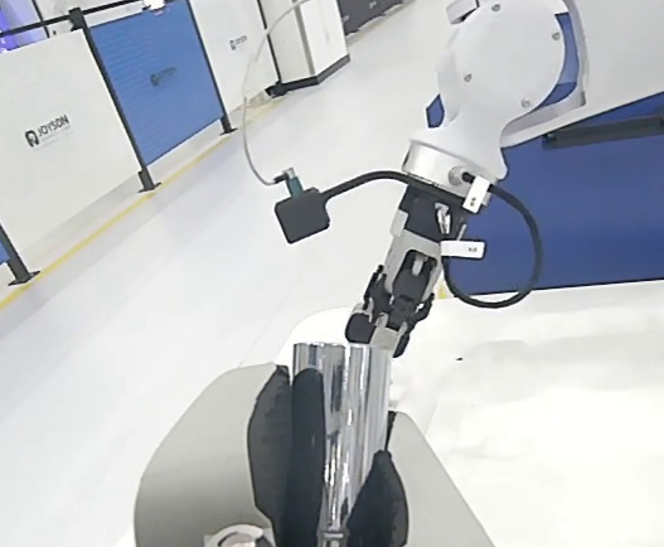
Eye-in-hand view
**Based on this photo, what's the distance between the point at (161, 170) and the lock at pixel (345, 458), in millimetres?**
5061

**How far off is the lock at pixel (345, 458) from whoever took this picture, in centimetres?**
11.2

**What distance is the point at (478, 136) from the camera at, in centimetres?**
46.8

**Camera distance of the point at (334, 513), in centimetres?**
10.7

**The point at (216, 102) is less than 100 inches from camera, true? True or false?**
false

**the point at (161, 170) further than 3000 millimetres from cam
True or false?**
true

